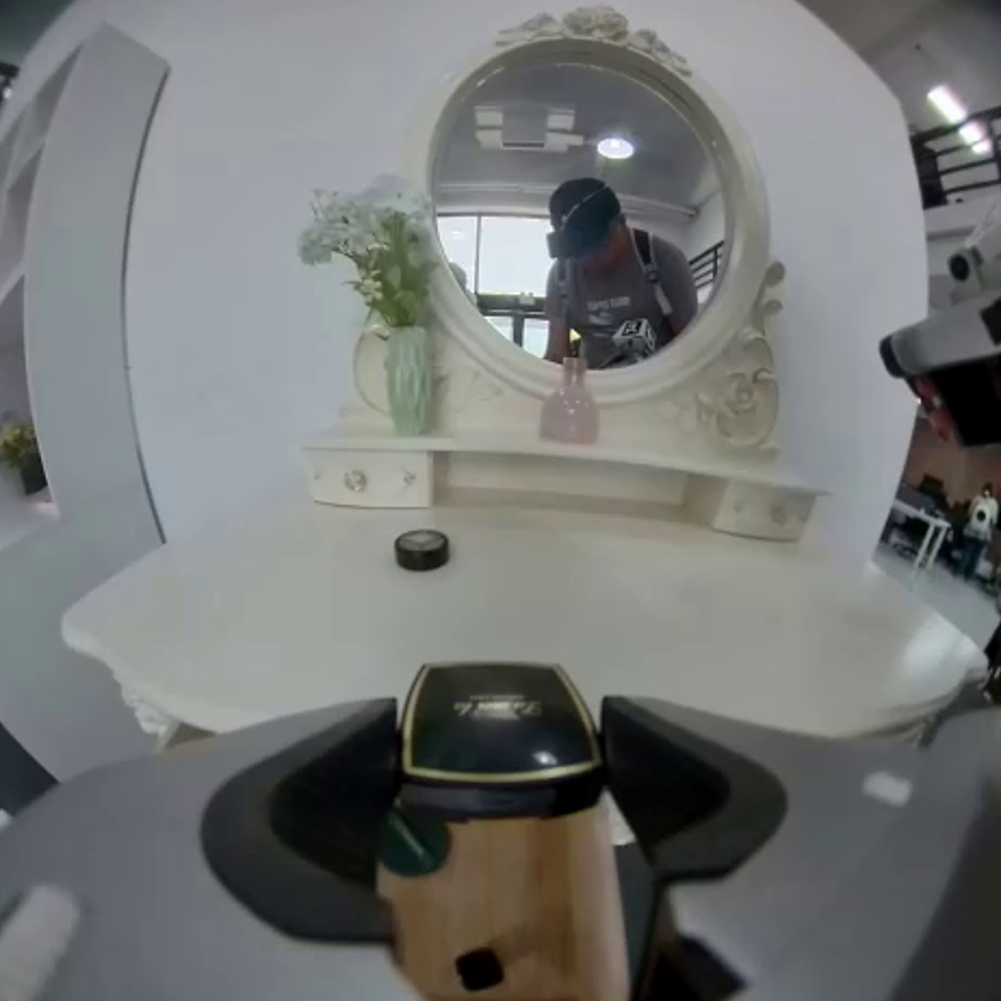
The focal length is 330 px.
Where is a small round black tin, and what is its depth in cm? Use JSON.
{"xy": [421, 551], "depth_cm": 27.5}
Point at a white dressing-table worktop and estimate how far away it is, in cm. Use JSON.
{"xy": [707, 616], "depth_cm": 23.6}
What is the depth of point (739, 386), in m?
0.40
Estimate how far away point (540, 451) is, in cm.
36.7
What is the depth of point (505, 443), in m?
0.37
